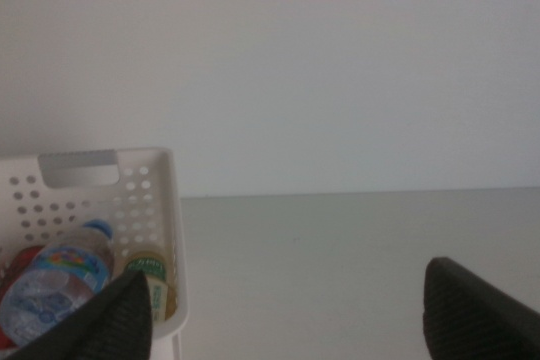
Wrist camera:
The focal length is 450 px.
In which direction and by how much should the end effector translate sideways to align with the tea bottle near column 155, row 273?
A) left 12.4 cm
B) right 12.4 cm
A)
how far do I still have to push forward to be even with the red can near column 10, row 272
A) 51.6 cm
B) 15.6 cm
C) 28.4 cm
D) 94.0 cm
C)
I'm aiming for the red can near column 10, row 272: left or right from here?
A) right
B) left
B)
